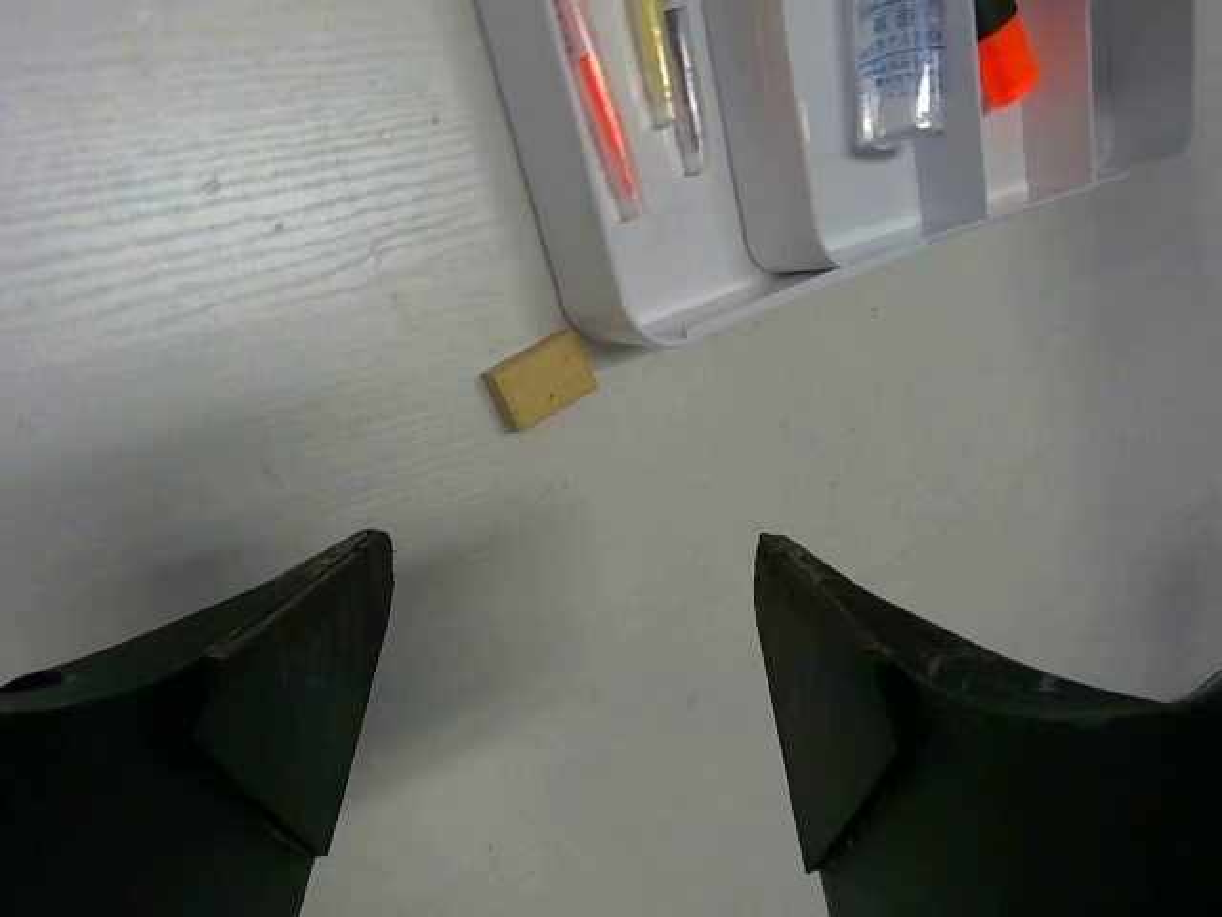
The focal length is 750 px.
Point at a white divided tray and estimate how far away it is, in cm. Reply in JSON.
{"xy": [673, 276], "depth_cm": 27.5}
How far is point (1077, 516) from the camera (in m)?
0.439
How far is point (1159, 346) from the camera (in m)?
0.455
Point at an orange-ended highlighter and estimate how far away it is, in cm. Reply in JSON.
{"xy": [596, 94], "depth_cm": 24.7}
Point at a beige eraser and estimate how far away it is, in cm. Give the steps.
Pixel: (537, 383)
Opposite edges: (496, 406), (585, 357)
Size in pixels = sqrt((585 - 496)**2 + (406 - 357)**2) = 102 px
Actual size ~ 3.4 cm
Depth = focal length * actual size / size in pixels = 750 * 3.4 / 102 = 25.0 cm
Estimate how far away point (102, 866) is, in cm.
6.7
